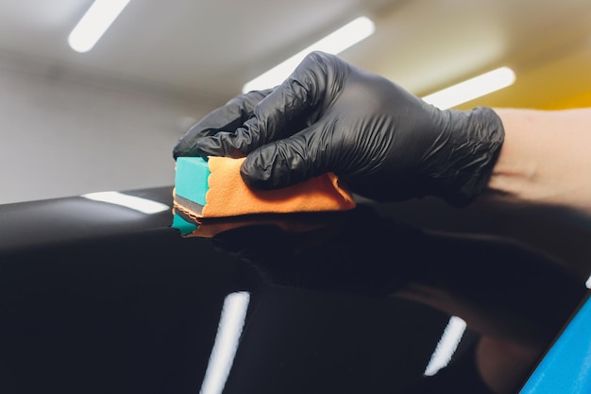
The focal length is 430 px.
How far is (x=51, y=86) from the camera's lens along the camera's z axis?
3.22 metres

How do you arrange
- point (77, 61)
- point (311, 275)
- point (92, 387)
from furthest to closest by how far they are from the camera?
point (77, 61) → point (311, 275) → point (92, 387)

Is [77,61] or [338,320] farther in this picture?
[77,61]

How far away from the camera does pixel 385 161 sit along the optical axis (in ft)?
1.98

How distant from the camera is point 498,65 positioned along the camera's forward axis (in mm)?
3408

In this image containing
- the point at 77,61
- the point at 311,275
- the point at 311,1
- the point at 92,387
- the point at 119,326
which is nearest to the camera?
the point at 92,387

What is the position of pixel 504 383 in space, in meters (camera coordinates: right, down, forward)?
(0.13, 0.12, 0.27)

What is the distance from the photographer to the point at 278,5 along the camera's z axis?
2.65 metres

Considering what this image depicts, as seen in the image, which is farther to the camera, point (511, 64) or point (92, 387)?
point (511, 64)

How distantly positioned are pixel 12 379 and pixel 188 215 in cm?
35

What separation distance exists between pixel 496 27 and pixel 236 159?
2943mm

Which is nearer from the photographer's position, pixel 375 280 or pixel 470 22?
pixel 375 280

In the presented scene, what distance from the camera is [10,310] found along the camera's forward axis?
0.29 meters

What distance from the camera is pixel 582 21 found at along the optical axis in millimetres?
2783

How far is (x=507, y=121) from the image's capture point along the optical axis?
2.28ft

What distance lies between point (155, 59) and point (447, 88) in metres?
2.50

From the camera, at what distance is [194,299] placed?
0.32 m

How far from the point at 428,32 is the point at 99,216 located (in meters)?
3.01

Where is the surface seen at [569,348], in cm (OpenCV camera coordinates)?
(19, 11, 30)

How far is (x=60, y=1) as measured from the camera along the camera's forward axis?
236 cm

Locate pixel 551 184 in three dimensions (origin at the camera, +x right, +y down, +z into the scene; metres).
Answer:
(0.40, -0.02, 0.68)

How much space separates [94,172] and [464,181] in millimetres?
3318

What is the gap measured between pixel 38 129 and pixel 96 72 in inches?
24.0
